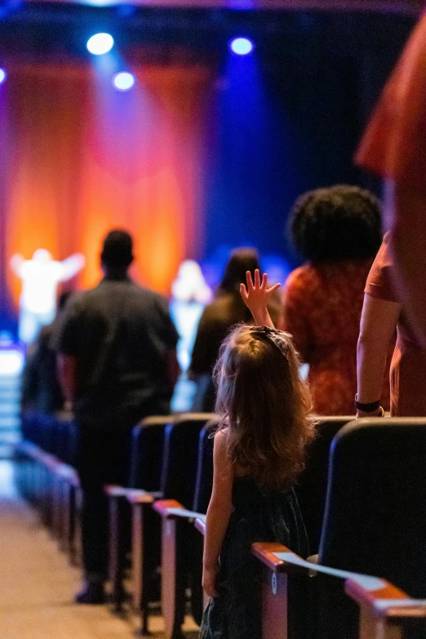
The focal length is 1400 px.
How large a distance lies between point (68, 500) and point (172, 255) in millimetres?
9605

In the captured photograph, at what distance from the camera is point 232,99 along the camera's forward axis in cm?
1693

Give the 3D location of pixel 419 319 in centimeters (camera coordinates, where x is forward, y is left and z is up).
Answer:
(139, -20, 0)

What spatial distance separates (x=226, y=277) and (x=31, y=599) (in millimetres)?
1648

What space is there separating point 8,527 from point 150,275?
8194mm

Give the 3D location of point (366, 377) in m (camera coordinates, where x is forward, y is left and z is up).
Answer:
(3.24, -0.35, -0.13)

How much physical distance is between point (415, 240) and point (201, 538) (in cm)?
278

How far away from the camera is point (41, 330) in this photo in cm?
930

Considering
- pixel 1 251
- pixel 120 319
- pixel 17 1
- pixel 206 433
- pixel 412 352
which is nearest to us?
pixel 412 352

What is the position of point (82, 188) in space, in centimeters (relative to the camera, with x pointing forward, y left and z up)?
(1689, 157, 157)

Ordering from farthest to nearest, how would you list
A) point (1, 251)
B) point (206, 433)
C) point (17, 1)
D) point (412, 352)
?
point (1, 251) > point (17, 1) > point (206, 433) > point (412, 352)

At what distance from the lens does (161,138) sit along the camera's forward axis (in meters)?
17.0

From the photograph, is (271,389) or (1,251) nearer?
(271,389)

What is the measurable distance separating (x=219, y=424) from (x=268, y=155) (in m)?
14.1

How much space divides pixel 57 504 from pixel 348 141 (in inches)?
375

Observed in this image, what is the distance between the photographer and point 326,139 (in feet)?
55.9

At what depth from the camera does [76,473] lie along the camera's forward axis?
605 cm

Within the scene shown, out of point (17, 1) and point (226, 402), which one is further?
point (17, 1)

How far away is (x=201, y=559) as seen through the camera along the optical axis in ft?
13.2

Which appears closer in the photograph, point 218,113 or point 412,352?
point 412,352

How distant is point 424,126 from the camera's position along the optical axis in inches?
53.1

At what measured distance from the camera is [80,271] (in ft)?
55.1

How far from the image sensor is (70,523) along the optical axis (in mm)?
7655
